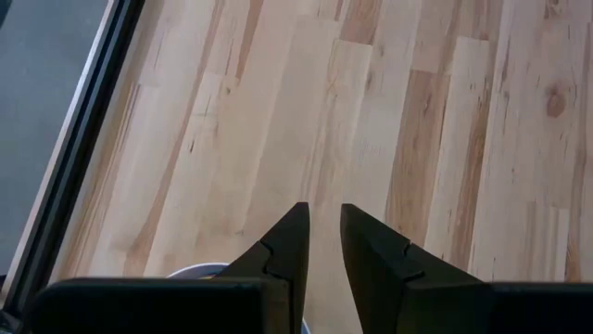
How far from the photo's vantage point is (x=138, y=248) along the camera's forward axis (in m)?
0.30

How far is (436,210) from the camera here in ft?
0.98

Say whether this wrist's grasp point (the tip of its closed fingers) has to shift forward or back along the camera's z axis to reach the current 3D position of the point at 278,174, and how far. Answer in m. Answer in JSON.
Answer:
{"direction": "forward", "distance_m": 0.202}

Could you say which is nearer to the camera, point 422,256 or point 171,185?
point 422,256

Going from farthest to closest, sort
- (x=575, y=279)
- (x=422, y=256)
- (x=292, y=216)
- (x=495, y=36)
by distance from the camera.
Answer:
1. (x=495, y=36)
2. (x=575, y=279)
3. (x=292, y=216)
4. (x=422, y=256)

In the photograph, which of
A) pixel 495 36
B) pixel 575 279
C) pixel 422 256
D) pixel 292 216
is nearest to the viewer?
pixel 422 256

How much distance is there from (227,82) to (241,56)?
1.35 inches

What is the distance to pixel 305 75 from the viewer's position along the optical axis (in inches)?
12.99

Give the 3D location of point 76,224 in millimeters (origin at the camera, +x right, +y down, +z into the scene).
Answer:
(-234, 57, 313)

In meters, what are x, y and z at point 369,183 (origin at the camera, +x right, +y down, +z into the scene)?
(0.072, 0.014, 0.306)

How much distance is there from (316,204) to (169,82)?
0.21 m

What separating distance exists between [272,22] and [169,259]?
0.28 metres

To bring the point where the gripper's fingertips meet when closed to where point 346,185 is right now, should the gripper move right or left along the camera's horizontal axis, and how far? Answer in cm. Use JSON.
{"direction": "right", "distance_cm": 3.8}

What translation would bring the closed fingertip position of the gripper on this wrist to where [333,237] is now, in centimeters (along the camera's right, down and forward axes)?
(2.4, 4.8, 18.8)

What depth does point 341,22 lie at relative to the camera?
1.113ft

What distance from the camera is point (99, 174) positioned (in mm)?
321

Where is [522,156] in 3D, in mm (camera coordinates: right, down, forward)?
(228, -14, 303)

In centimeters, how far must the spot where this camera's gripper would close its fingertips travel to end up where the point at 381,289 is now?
4.3

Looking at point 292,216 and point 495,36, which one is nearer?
point 292,216

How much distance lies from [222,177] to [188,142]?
5.5 centimetres

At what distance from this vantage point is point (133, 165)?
12.64 inches

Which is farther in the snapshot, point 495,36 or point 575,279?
point 495,36

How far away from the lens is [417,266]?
0.205 feet

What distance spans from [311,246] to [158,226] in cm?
15.8

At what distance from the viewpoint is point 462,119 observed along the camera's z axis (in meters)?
0.31

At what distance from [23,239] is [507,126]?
513 mm

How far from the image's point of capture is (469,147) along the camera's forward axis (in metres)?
0.31
